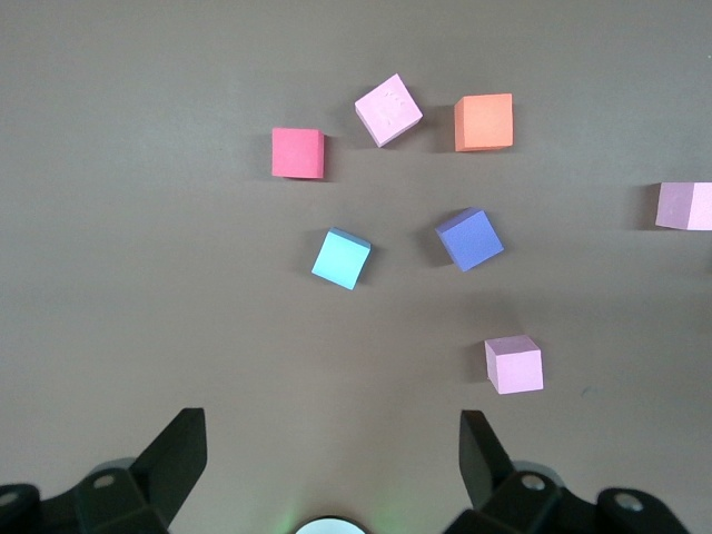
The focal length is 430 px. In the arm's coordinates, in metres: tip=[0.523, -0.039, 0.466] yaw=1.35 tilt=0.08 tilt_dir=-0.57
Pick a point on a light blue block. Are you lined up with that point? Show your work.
Light blue block: at (342, 256)
Where the gripper would land: (360, 268)
Error right in the image ≈ -0.024 m
Error up in the image ≈ 0.017 m
Image right, in the arm's axes = (cos(yaw), sin(yaw)) = (cos(1.35), sin(1.35)) = (0.219, 0.976)
Image up, in the arm's axes = (-sin(yaw), cos(yaw)) = (-0.976, 0.219)
Move = error right × image right + error up × image up = -0.024 × (0.219, 0.976) + 0.017 × (-0.976, 0.219) = (-0.022, -0.020) m
Target = tip + move = (0.523, -0.039) + (-0.022, -0.020) = (0.501, -0.059) m
Length of the move = √((-0.022)² + (-0.020)²) = 0.030 m
Lined up (within 0.02 m)? 0.030 ≥ 0.02, so no
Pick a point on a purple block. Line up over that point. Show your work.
Purple block: at (468, 236)
Where the gripper would land: (360, 268)
Error right in the image ≈ 0.141 m
Error up in the image ≈ 0.041 m
Image right, in the arm's axes = (cos(yaw), sin(yaw)) = (cos(1.35), sin(1.35)) = (0.219, 0.976)
Image up, in the arm's axes = (-sin(yaw), cos(yaw)) = (-0.976, 0.219)
Move = error right × image right + error up × image up = 0.141 × (0.219, 0.976) + 0.041 × (-0.976, 0.219) = (-0.009, 0.147) m
Target = tip + move = (0.523, -0.039) + (-0.009, 0.147) = (0.514, 0.108) m
Length of the move = √((-0.009)² + 0.147²) = 0.147 m
Already lined up (within 0.02 m)? 0.147 ≥ 0.02, so no
